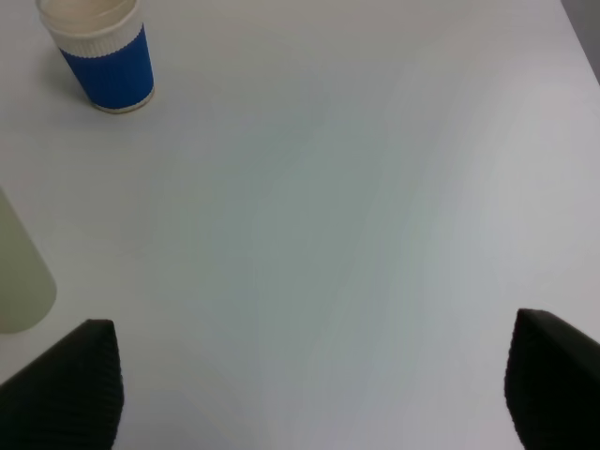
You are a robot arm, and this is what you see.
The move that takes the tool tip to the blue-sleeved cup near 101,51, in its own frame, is 15 centimeters to the left, 3 centimeters up and 34 centimeters forward.
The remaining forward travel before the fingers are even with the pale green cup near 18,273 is 21 centimeters.
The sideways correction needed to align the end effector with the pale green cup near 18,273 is 17 centimeters to the left.
